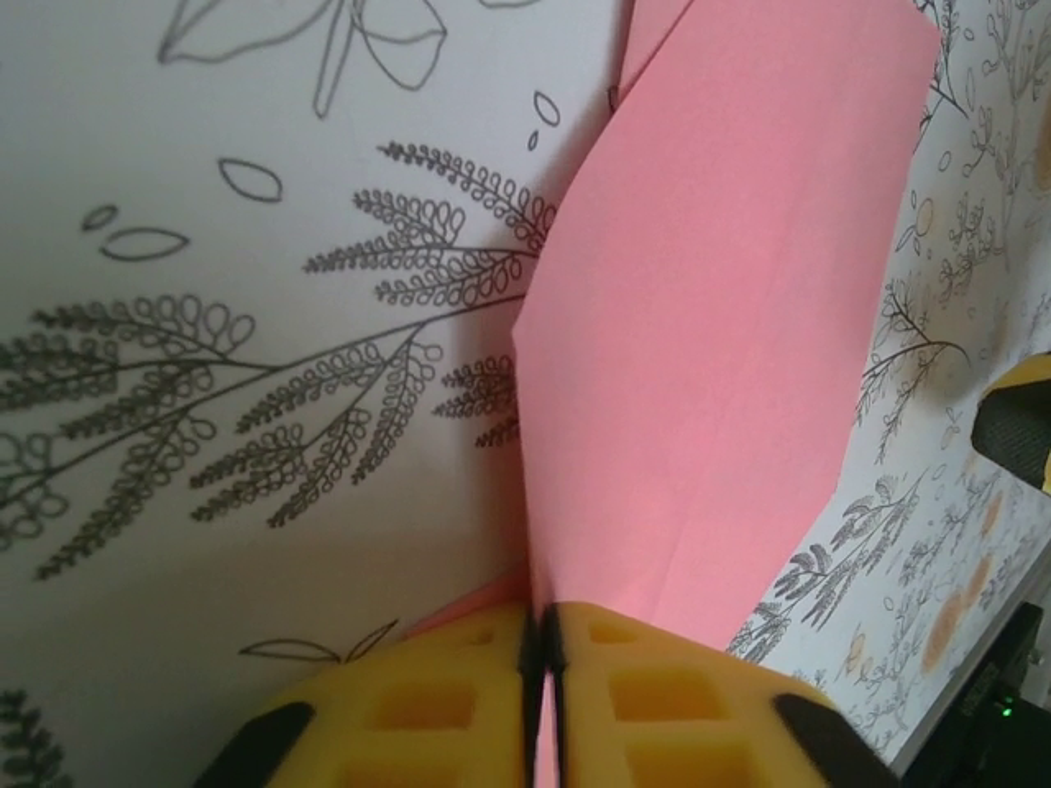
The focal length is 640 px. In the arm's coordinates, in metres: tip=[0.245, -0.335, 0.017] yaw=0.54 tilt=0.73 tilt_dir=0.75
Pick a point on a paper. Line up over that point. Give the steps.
Paper: pixel (695, 324)
Where the gripper would land: (533, 621)
Gap right in the image ≈ 0.031 m
Gap up in the image ≈ 0.041 m
Image right, in the arm's axes = (cos(yaw), sin(yaw)) = (cos(0.54), sin(0.54)) = (0.858, 0.514)
Image up, in the arm's axes = (-sin(yaw), cos(yaw)) = (-0.514, 0.858)
Move = gap right × image right + gap up × image up = 0.031 × (0.858, 0.514) + 0.041 × (-0.514, 0.858) = (0.006, 0.051) m
Target = tip + move = (0.245, -0.335) + (0.006, 0.051) = (0.251, -0.284) m
Length of the move = √(0.006² + 0.051²) = 0.051 m
Lined up before moving (within 0.02 m)? 0.051 ≥ 0.02, so no
